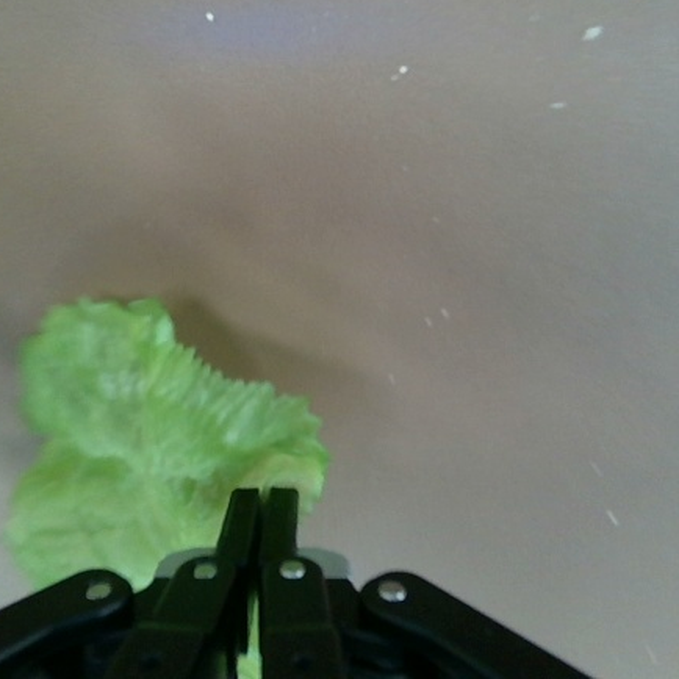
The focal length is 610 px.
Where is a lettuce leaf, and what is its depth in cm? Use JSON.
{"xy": [155, 429], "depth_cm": 16.6}
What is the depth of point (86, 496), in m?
0.168
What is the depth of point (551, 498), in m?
0.196
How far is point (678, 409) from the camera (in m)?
0.175
